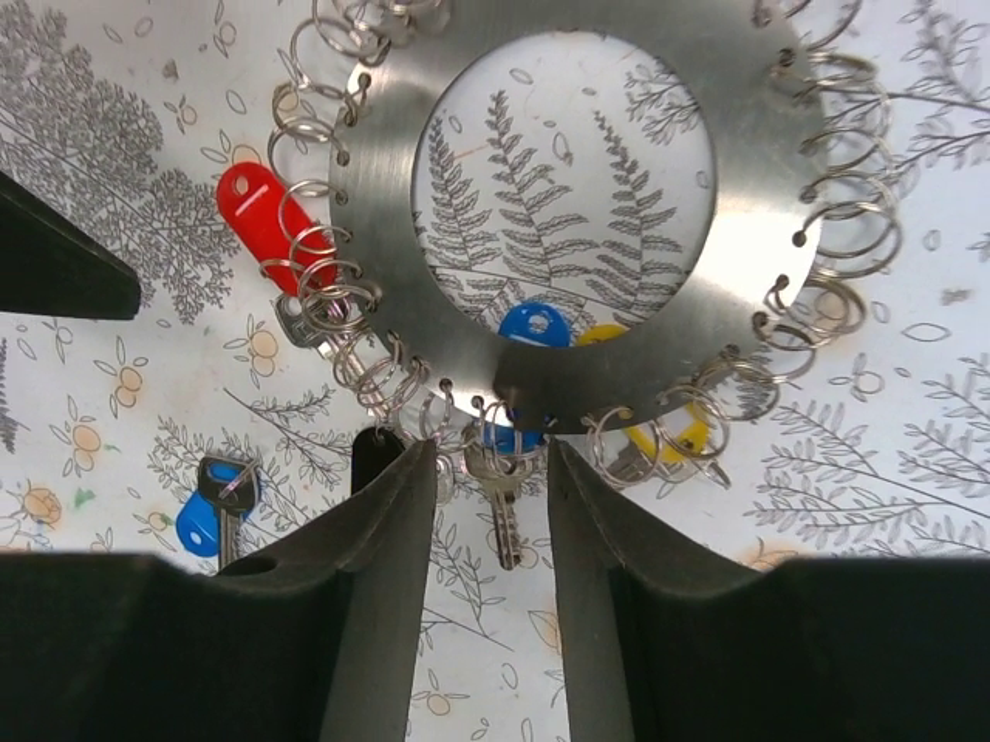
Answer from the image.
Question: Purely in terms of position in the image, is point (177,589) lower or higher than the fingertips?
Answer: Lower.

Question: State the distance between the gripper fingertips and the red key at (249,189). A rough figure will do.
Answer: Around 12 centimeters.

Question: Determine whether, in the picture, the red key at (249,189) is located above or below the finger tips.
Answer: Above.

